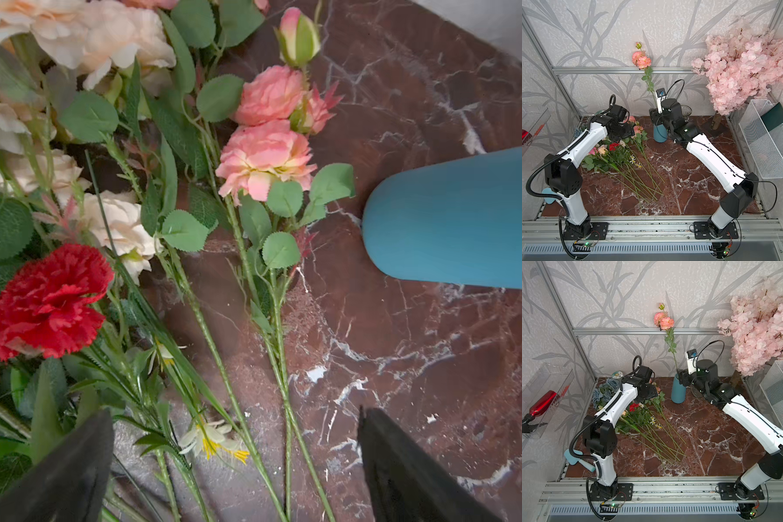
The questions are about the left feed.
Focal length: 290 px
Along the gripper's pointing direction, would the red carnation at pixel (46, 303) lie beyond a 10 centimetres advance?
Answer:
No.
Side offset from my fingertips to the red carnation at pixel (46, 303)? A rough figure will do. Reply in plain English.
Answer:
Looks like 9 centimetres left.
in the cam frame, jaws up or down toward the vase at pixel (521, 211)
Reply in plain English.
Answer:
Direction: up.
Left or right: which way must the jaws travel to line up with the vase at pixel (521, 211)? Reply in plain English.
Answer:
My answer: right.
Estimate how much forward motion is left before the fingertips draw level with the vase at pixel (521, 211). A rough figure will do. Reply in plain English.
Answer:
Estimated 10 centimetres.
